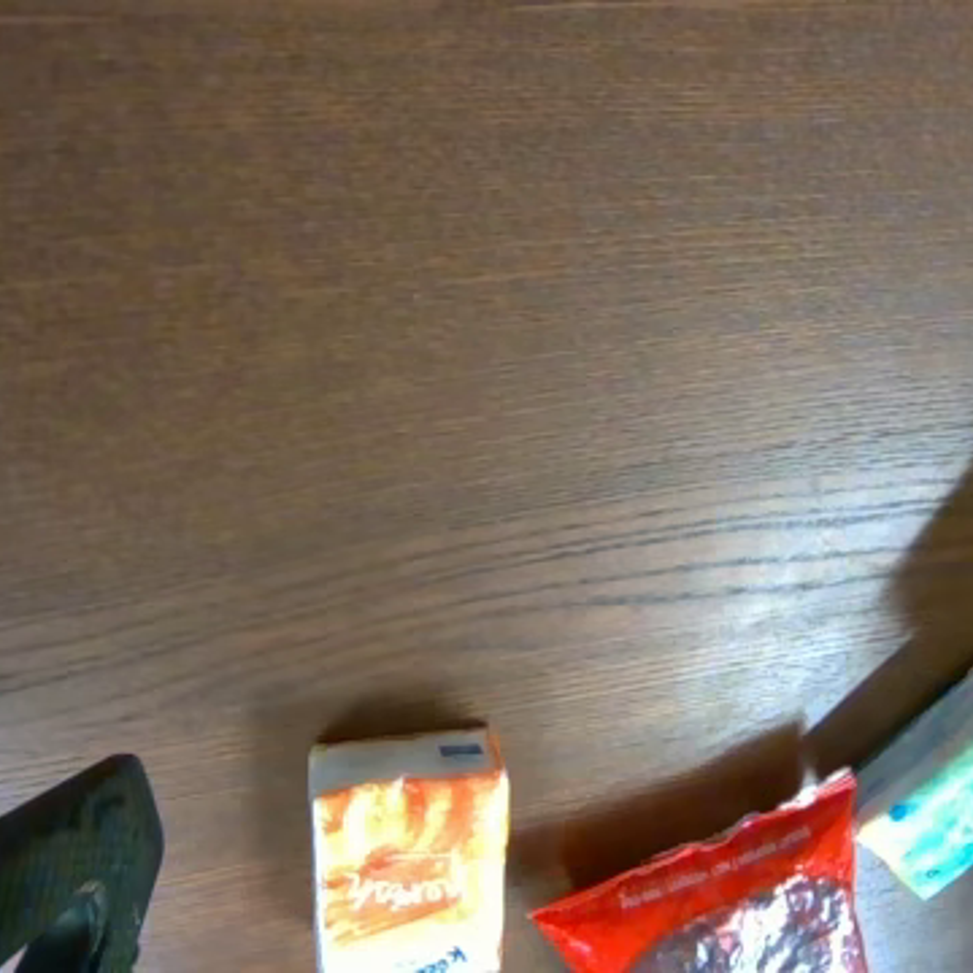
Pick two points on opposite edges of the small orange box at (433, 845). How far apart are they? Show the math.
Physical span ≈ 5.4 cm
Edge pixels: (312, 845), (506, 845)
Span in pixels = 506 - 312 = 194 px
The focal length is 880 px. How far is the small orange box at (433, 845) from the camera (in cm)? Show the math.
Depth = focal length × physical span / span in pixels = 880 × 5.4 / 194 = 24.5 cm
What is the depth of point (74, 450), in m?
0.212
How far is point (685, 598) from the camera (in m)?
0.267
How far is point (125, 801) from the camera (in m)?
0.089
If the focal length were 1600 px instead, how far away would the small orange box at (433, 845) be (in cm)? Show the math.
Depth = focal length × physical span / span in pixels = 1600 × 5.4 / 194 = 44.5 cm
